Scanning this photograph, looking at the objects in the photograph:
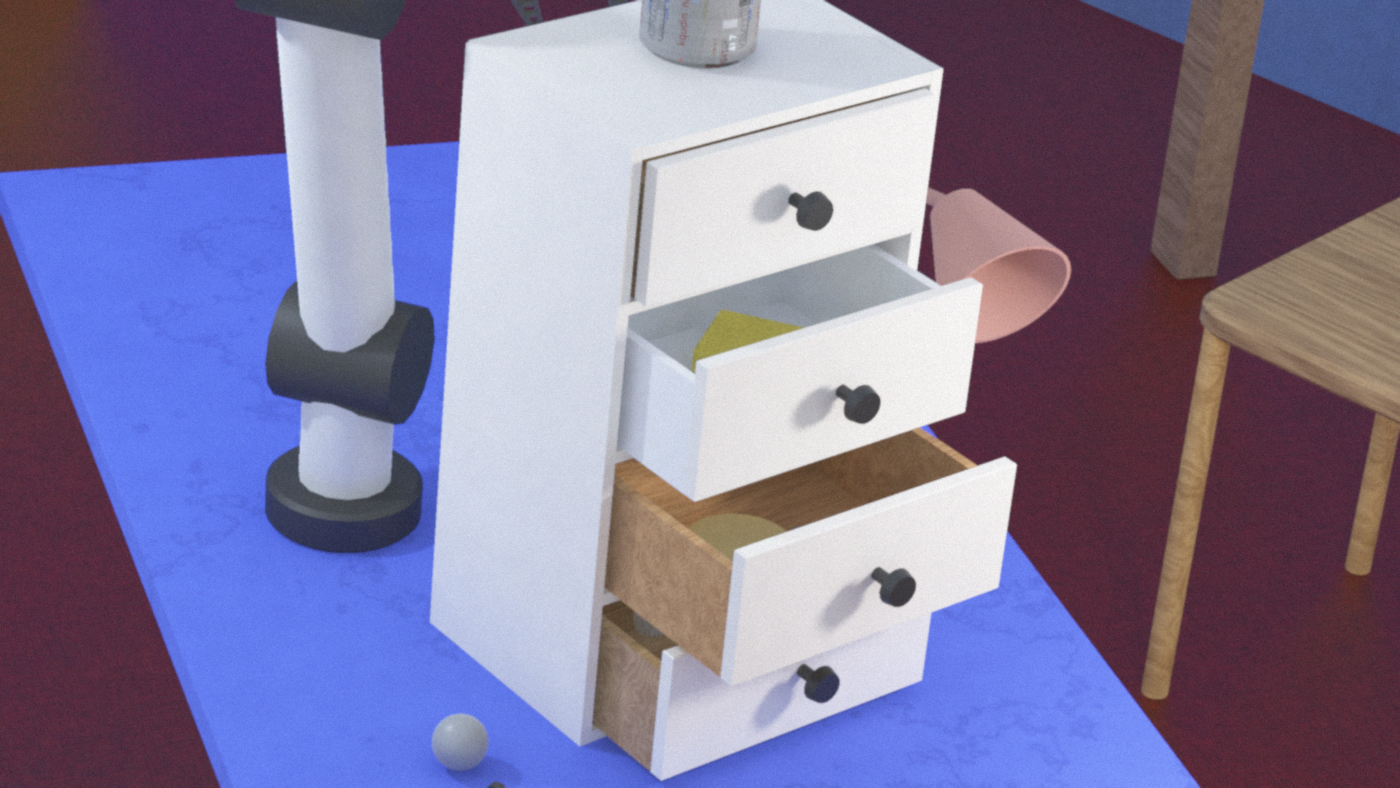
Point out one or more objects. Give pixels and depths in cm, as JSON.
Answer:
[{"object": "ball", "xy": [460, 742], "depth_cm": 260.4}]

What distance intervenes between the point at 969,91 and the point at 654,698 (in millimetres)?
2700

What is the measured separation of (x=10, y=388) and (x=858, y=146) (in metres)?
1.93

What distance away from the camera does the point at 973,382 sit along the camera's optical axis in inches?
176.00

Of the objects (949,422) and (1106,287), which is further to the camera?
(1106,287)

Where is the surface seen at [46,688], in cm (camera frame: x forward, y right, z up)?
(374.8, -65.3, -29.4)

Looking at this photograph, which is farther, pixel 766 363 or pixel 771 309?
pixel 771 309

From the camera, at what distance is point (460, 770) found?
8.592 ft

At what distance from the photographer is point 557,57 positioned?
2554 millimetres

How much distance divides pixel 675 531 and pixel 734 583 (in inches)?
2.64

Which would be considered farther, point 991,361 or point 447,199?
point 991,361

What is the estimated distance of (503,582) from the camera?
2694 millimetres

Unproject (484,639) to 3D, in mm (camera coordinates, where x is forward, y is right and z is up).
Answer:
(2734, -157, -179)

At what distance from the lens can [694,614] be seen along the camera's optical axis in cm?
254.1

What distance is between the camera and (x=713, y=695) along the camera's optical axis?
2615mm

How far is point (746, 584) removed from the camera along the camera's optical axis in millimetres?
2486

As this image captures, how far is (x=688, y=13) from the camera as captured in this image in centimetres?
253.3

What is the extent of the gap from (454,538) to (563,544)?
14.1 cm
